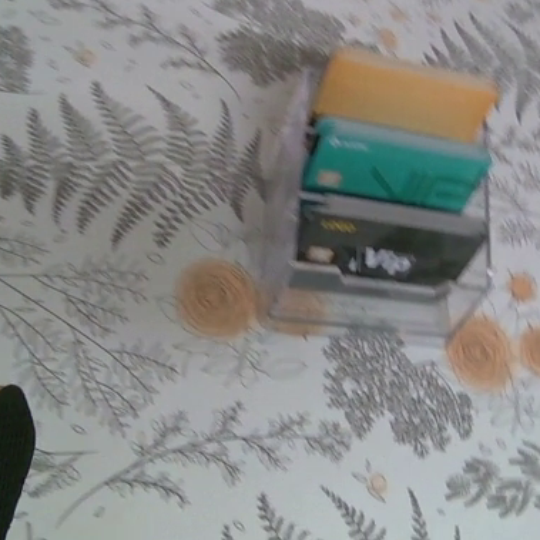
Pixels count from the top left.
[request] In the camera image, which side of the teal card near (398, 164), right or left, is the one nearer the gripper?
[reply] Left
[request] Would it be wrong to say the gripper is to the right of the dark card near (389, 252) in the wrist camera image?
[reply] Yes
